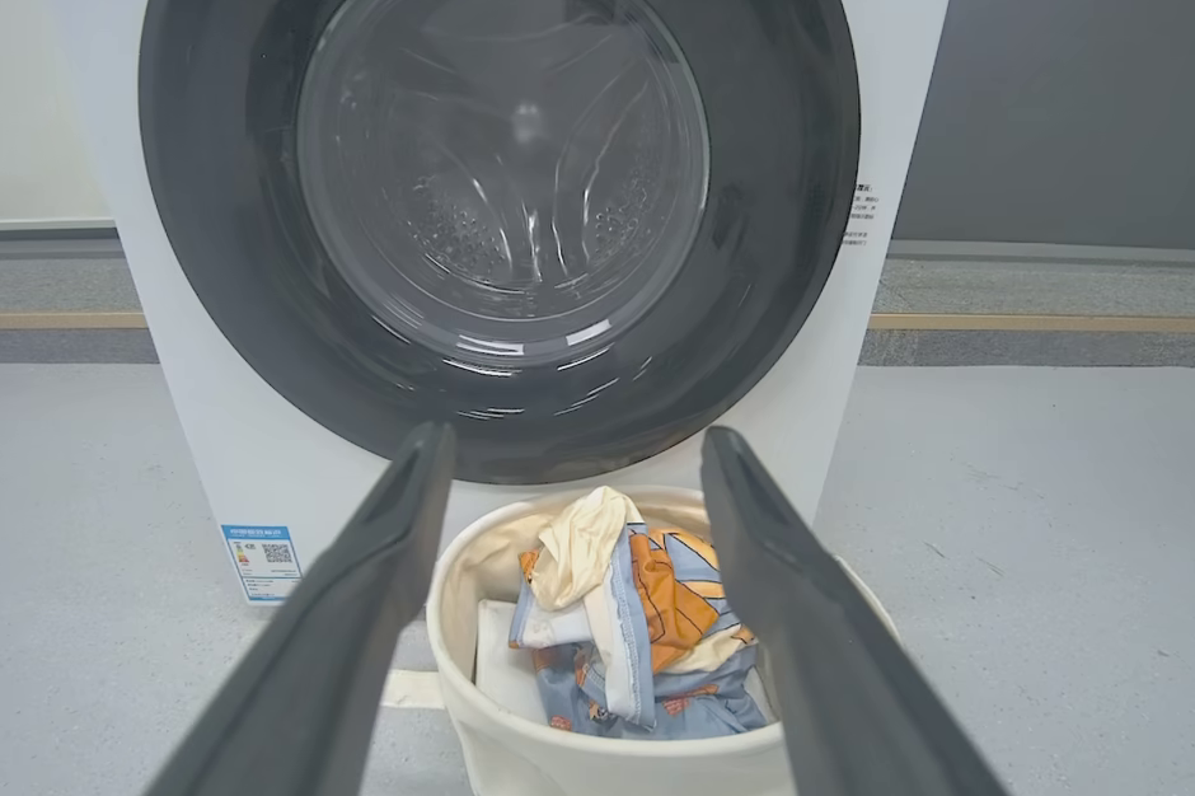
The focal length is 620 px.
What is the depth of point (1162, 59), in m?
1.474
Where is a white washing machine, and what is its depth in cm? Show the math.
Pixel: (501, 162)
Edge pixels: (131, 267), (880, 267)
Span in pixels = 880 − 131 = 749 px
Real span ≈ 63.4 cm
Distance = focal length × real span ÷ span in pixels = 620 × 63.4 ÷ 749 = 52.5 cm
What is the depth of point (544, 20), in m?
0.445
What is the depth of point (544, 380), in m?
0.564
